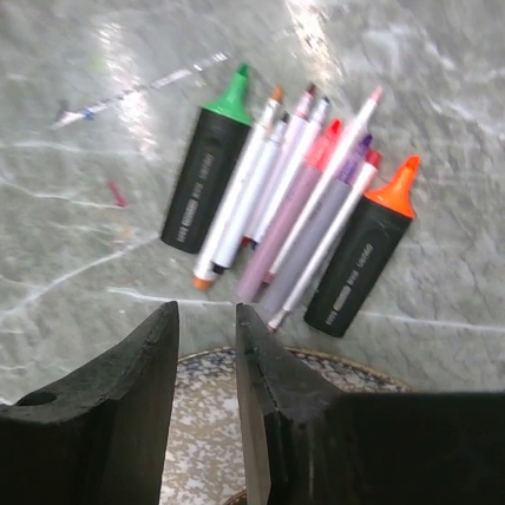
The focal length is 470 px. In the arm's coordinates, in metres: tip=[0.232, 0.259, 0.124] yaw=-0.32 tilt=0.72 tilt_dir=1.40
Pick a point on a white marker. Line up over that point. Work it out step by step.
White marker: pixel (229, 244)
Where the gripper would land: (240, 257)
Error right in the image ≈ -0.004 m
Error up in the image ≈ 0.009 m
Image right, in the arm's axes = (cos(yaw), sin(yaw)) = (cos(-0.32), sin(-0.32)) = (0.949, -0.315)
Image up, in the arm's axes = (-sin(yaw), cos(yaw)) = (0.315, 0.949)
Move = error right * image right + error up * image up = -0.004 * (0.949, -0.315) + 0.009 * (0.315, 0.949) = (-0.001, 0.010) m
Goal = tip + move = (0.232, 0.259) + (-0.001, 0.010) = (0.231, 0.269) m
Length of the move = sqrt((-0.001)^2 + 0.010^2) = 0.010 m
Lined up before the move (within 0.02 m)? 0.010 < 0.02, so yes
